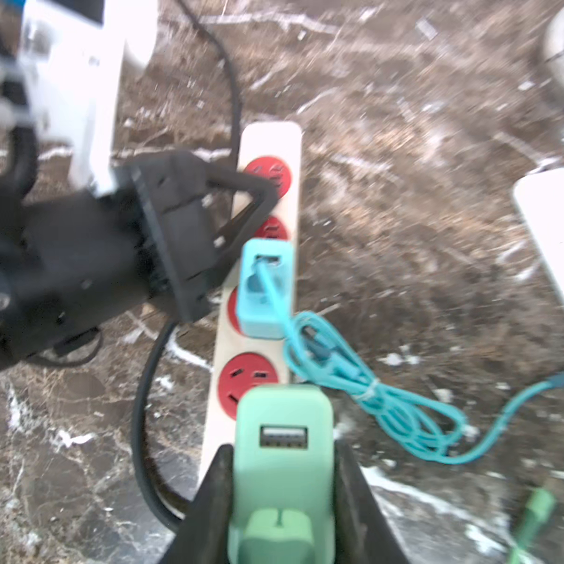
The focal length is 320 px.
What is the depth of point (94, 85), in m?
0.130
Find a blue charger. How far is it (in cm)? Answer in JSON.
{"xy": [261, 324], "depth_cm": 15.3}
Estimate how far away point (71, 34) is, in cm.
12.2
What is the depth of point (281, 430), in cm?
8.0
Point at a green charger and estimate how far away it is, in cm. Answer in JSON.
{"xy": [282, 512], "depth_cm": 7.3}
